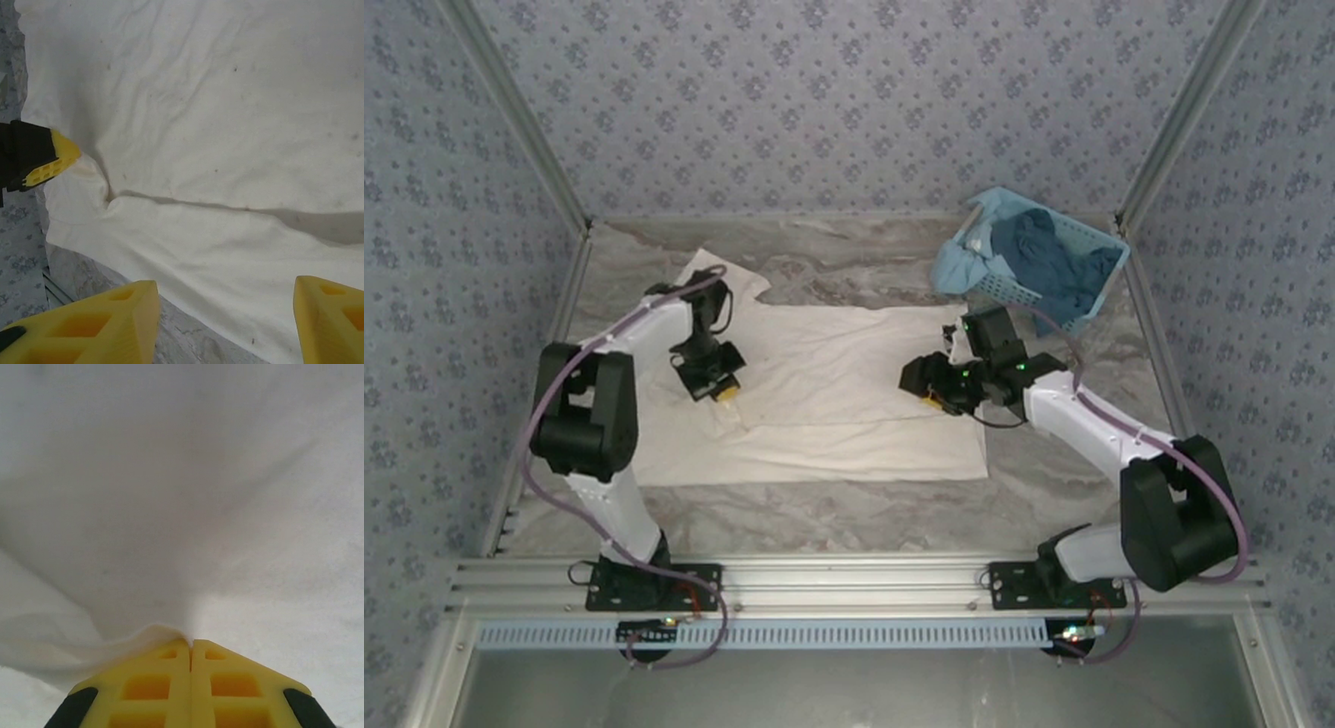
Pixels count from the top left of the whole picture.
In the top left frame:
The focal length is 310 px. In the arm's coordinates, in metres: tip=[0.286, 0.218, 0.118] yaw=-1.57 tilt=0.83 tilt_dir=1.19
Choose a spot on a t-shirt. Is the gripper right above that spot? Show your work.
T-shirt: at (269, 105)
Where the gripper would land: (360, 217)
Offset right in the image ≈ -0.059 m
Offset up in the image ≈ 0.063 m
Image right, in the arm's axes = (cos(yaw), sin(yaw)) = (cos(-1.57), sin(-1.57)) = (0.001, -1.000)
Image up, in the arm's axes = (-sin(yaw), cos(yaw)) = (1.000, 0.001)
Move = offset right · image right + offset up · image up = -0.059 · (0.001, -1.000) + 0.063 · (1.000, 0.001) = (0.063, 0.059) m
Goal = tip + move = (0.286, 0.218) + (0.063, 0.059) = (0.349, 0.277) m
Distance to move = √(0.063² + 0.059²) = 0.086 m
Lined up (within 0.02 m)? 0.086 ≥ 0.02, so no
